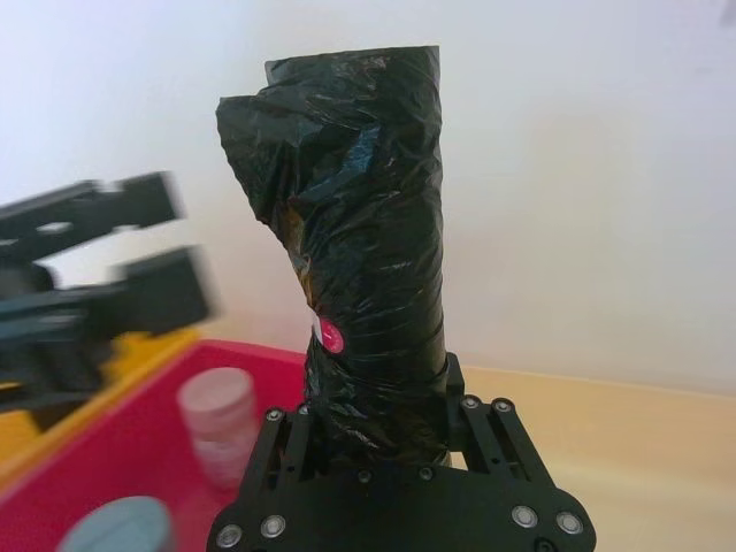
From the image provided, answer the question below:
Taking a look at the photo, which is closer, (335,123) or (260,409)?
(335,123)

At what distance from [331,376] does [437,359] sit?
0.107ft

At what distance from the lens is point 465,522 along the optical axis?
0.101 metres

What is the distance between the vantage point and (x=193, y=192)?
422mm

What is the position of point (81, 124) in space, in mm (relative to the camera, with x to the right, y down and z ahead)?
(-283, -149, 438)

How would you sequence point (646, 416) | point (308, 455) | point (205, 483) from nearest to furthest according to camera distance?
point (308, 455)
point (646, 416)
point (205, 483)

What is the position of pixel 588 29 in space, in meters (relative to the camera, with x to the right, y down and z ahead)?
(0.130, -0.148, 0.267)

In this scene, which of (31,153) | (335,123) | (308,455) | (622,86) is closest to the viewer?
(335,123)

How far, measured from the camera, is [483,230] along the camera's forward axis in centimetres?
34.1

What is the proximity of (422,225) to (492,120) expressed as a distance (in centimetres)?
22.9

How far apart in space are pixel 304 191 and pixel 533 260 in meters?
0.271

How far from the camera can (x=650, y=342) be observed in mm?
330

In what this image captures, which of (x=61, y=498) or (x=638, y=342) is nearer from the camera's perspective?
(x=61, y=498)

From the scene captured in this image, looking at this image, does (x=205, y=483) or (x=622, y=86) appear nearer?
(x=622, y=86)

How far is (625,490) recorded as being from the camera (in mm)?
318

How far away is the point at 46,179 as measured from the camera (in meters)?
0.488

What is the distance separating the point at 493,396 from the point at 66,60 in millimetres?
480

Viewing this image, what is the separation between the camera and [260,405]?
39.6 cm

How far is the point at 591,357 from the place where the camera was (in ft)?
1.146

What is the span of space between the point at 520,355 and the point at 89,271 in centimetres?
48.3

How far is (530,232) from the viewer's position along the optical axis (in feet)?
1.082

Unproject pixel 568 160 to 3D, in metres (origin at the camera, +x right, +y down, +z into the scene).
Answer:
(0.133, -0.078, 0.301)

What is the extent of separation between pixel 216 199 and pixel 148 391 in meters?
0.176
